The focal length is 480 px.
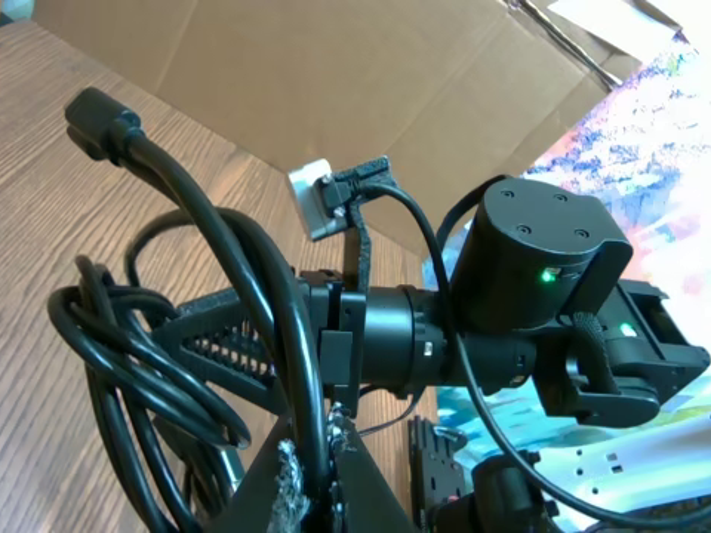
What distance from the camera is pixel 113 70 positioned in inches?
30.43

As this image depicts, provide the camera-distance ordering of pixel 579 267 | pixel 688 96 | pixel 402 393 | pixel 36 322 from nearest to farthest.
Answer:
pixel 579 267 < pixel 402 393 < pixel 36 322 < pixel 688 96

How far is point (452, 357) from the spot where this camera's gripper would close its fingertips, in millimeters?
180

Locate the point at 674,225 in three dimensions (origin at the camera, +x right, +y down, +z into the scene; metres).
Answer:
(0.609, -0.078, 0.958)

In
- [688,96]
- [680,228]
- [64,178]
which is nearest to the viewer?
[64,178]

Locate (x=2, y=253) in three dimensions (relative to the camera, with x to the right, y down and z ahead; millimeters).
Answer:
(-356, -13, 458)

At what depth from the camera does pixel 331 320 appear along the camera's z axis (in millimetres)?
237

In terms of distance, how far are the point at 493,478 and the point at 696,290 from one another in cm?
83.8

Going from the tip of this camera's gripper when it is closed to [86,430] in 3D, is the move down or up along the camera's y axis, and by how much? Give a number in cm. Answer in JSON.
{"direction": "down", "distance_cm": 11.1}

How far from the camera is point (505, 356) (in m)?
0.267

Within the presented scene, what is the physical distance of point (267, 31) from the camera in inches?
29.07

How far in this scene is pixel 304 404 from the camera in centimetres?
8.5

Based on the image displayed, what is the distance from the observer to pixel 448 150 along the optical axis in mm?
853

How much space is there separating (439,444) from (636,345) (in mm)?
424

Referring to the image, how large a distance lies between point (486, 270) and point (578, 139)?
74.1 centimetres

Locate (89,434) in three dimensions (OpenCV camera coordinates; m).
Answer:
(-0.234, 0.148, 0.406)

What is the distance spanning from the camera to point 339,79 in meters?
0.781

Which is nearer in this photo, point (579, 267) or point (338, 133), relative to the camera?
point (579, 267)

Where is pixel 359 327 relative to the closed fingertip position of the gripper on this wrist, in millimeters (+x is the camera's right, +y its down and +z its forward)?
(9, -4, 136)

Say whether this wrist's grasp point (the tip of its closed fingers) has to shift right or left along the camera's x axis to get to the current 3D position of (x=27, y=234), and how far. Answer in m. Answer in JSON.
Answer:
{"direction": "left", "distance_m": 0.344}

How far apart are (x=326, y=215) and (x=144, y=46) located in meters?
0.680

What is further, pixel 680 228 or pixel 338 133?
pixel 680 228

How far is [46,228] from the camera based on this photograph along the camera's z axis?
0.508 meters

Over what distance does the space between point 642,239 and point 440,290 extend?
88.4 centimetres

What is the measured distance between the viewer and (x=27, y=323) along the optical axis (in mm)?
432

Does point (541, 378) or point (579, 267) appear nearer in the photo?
point (579, 267)

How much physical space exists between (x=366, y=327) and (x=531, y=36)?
26.48 inches
